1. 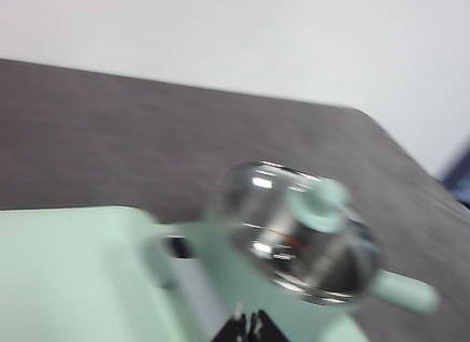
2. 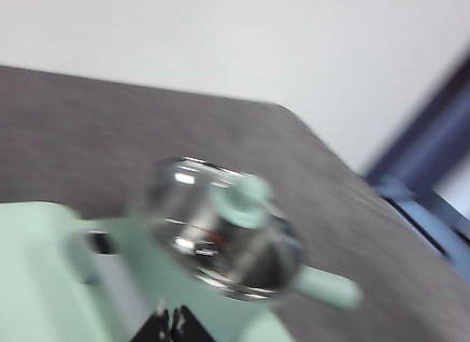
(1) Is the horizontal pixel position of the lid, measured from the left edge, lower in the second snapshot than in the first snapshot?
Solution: Yes
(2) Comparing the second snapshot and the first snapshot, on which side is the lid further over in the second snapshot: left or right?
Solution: Left
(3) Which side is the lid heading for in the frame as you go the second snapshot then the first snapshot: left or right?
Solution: Right
